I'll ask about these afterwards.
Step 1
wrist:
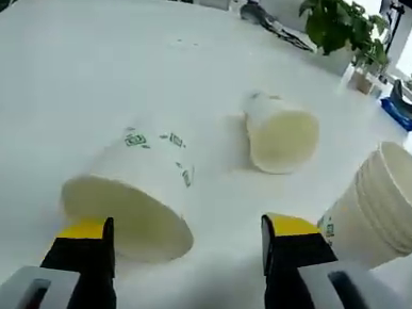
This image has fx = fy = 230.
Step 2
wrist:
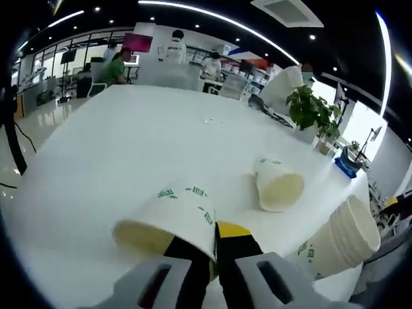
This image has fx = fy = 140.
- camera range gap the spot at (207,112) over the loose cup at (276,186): 35.9 cm
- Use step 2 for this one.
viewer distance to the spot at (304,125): 62.6 cm
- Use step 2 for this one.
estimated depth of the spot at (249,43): 368.3 cm
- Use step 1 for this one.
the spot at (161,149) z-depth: 12.2 cm
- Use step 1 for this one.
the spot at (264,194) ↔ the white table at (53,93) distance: 25.4 cm
